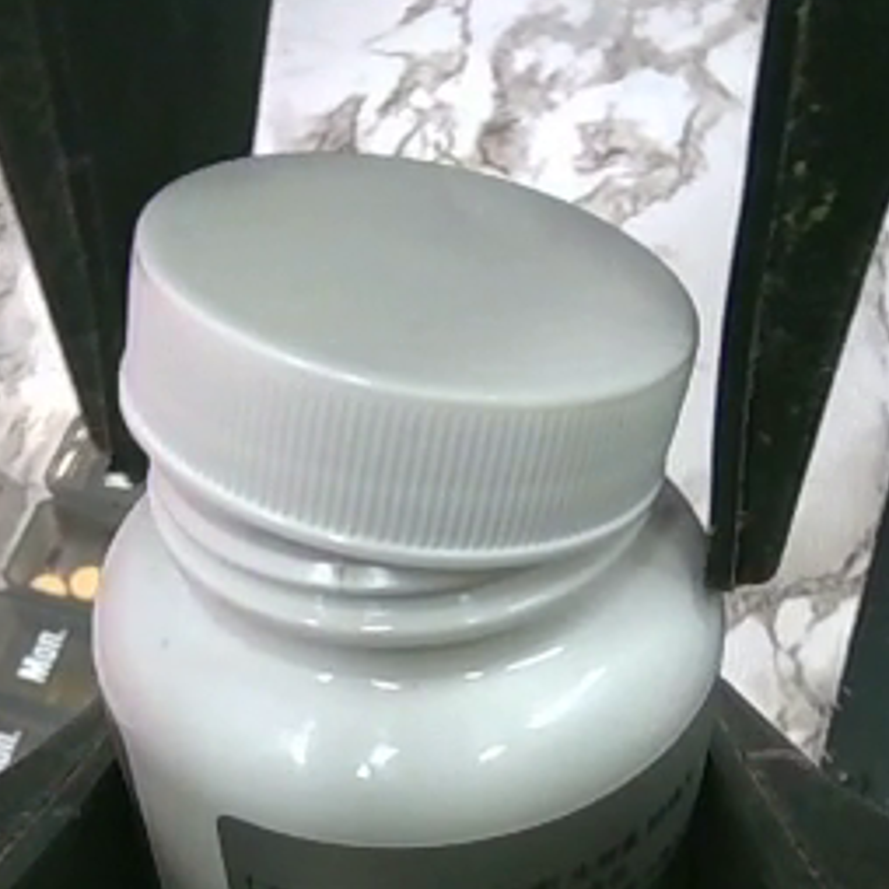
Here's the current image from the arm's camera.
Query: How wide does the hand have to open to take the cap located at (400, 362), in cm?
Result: 3.6 cm
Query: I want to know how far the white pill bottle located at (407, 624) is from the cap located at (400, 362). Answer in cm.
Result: 1.8 cm
